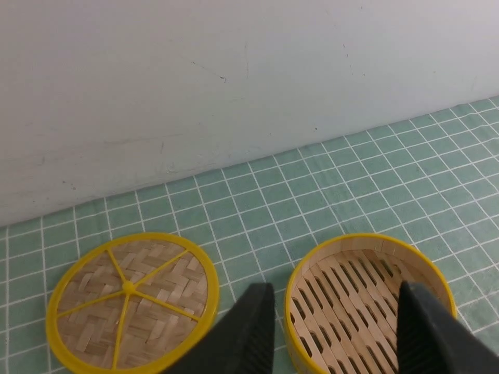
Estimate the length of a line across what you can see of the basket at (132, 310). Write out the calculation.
Real span ~ 22.5 cm
Opposite edges: (49, 303), (217, 303)
Span in pixels = 217 - 49 = 168 px
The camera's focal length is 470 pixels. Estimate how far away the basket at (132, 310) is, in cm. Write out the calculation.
Distance = focal length * real span / span in pixels = 470 * 22.5 / 168 = 62.9 cm
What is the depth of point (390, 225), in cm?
77.2
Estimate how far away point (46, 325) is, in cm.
62.1
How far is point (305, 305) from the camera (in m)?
0.645
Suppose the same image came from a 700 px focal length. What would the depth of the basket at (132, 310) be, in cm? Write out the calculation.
Distance = focal length * real span / span in pixels = 700 * 22.5 / 168 = 93.8 cm
